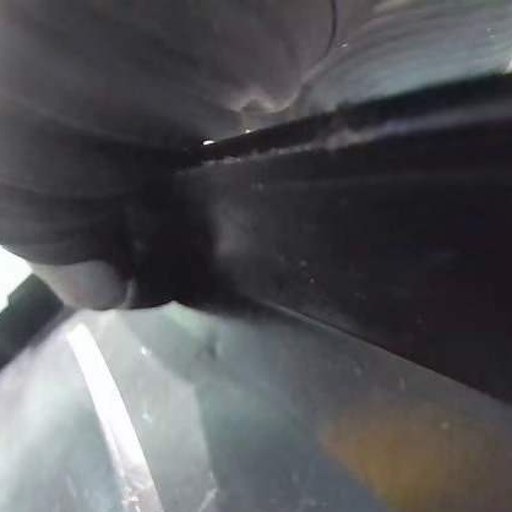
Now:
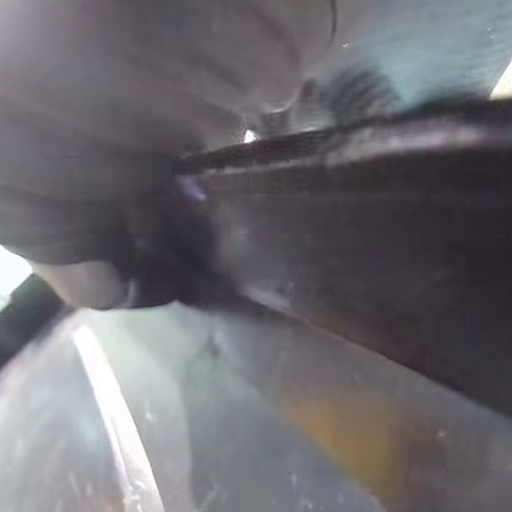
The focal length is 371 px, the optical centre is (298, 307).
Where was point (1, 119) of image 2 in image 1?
moved
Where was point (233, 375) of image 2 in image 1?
moved
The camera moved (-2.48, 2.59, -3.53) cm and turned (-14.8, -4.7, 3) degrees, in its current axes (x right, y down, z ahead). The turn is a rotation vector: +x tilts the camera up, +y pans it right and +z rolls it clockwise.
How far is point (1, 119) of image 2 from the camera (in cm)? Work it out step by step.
In image 1: it moved, so can't triangulate
Depth: about 7.4 cm
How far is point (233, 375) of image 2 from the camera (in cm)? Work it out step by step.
In image 1: it moved, so can't triangulate
Depth: about 10.6 cm
